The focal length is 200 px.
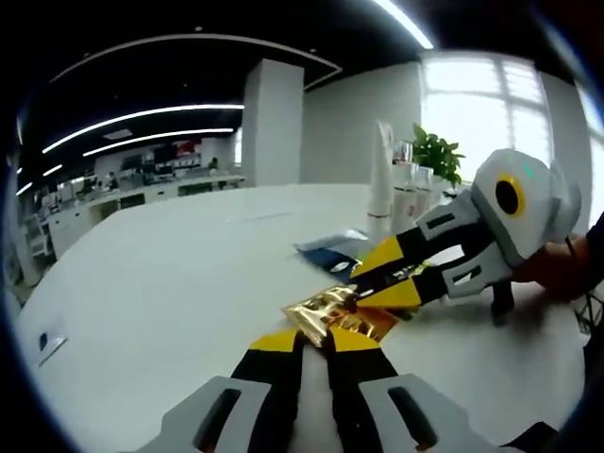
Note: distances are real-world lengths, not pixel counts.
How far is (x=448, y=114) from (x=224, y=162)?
5.153 meters

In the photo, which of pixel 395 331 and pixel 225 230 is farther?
pixel 225 230

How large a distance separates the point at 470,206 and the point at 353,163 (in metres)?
3.054

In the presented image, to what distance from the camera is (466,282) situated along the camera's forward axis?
112mm

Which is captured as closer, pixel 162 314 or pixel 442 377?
pixel 442 377

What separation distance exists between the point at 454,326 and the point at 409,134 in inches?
104.73

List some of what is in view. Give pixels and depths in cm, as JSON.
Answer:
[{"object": "crinkled gold foil sachet", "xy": [332, 313], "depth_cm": 14.0}, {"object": "dark blue packet", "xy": [328, 253], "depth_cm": 23.4}, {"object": "green plant", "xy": [435, 156], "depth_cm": 74.3}, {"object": "white desk", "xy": [160, 283], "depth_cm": 16.3}]

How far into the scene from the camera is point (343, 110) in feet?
9.149

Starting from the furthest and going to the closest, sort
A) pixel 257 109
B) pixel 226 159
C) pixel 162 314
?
pixel 226 159 > pixel 257 109 > pixel 162 314

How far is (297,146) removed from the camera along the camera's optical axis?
2.719 metres

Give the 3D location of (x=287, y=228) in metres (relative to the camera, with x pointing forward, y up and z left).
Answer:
(0.346, 0.018, 0.042)

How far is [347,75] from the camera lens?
8.199 feet

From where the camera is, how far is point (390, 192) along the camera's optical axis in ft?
0.907

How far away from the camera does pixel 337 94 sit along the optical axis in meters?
2.794

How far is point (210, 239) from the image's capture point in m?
0.286

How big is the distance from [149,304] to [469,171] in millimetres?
2551

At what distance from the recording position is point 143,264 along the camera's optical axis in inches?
7.64

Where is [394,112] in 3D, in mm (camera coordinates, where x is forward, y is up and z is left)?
(2146, 1705, -1111)
